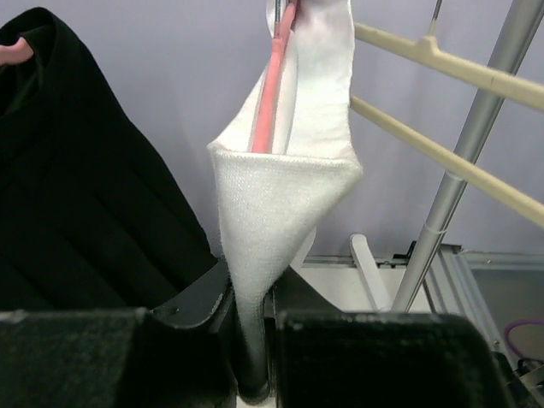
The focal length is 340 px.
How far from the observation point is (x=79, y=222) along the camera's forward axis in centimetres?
31.3

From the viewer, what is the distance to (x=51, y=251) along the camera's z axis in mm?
292

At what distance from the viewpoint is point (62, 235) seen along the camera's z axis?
29.9cm

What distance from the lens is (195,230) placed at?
1.557ft

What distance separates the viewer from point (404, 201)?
1.943ft

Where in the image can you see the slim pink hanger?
(276, 75)

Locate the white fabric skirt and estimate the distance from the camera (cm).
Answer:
(285,195), 9.0 cm

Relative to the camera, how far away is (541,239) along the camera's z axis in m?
0.62

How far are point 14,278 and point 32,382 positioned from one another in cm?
30.4

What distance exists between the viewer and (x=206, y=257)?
1.668 feet

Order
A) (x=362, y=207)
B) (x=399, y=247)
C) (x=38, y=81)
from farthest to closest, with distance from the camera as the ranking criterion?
(x=399, y=247) → (x=362, y=207) → (x=38, y=81)

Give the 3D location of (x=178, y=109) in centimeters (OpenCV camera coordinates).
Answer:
(-13.6, -13.7, 48.6)

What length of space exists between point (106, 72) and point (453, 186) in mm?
449

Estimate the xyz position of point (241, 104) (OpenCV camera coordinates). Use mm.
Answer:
(-43, -141, 478)

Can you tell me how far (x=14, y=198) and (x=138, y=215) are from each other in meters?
0.14

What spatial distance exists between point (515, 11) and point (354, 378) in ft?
0.90

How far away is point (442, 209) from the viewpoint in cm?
33.3

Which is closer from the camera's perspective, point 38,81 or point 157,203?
point 38,81

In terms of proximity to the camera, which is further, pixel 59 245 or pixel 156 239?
pixel 156 239
